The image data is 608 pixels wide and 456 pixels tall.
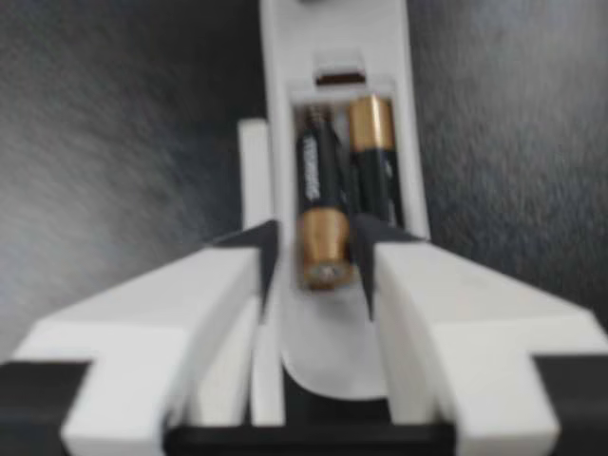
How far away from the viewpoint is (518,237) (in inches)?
7.70

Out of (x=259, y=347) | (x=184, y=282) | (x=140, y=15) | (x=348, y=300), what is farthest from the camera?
(x=140, y=15)

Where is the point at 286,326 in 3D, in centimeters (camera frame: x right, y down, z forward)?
(-0.4, 2.6, 17.3)

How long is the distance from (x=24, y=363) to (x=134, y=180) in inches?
5.85

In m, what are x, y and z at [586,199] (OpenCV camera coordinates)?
(0.093, -0.012, 0.198)

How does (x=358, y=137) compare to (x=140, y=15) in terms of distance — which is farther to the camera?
(x=140, y=15)

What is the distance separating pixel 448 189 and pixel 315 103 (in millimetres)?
53

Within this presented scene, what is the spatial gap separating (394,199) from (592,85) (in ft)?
0.293

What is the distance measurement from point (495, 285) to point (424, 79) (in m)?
0.145

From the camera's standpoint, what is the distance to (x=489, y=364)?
6.0cm

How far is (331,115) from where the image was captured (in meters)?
0.189

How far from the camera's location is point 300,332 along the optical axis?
171 mm

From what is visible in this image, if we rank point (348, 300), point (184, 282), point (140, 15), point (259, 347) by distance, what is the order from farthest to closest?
1. point (140, 15)
2. point (259, 347)
3. point (348, 300)
4. point (184, 282)

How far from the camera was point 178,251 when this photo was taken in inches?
7.80

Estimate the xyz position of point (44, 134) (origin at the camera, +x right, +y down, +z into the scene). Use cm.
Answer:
(-8.9, -3.6, 20.9)

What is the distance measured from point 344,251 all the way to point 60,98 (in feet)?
0.400

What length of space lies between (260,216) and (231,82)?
0.164 ft

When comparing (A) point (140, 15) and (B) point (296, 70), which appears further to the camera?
(A) point (140, 15)

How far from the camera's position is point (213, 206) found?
0.201 meters

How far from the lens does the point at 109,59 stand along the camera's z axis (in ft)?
0.706

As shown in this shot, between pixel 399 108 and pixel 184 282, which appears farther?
pixel 399 108

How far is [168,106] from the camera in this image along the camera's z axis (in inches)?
8.28

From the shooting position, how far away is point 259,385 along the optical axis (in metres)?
0.188
